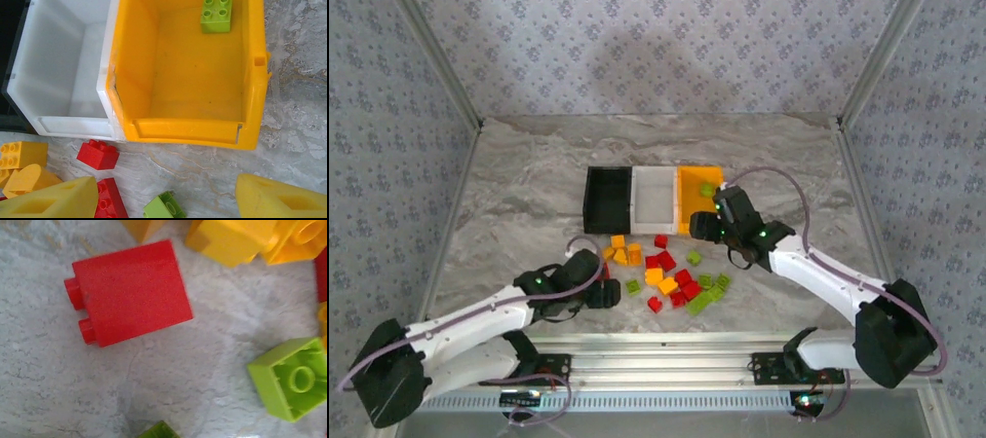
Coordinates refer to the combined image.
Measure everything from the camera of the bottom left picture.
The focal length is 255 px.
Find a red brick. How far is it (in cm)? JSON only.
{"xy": [131, 291], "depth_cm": 9.3}
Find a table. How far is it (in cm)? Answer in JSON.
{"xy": [12, 352], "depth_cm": 11.4}
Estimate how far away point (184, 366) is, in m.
0.133
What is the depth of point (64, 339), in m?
0.119
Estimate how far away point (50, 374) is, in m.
0.118
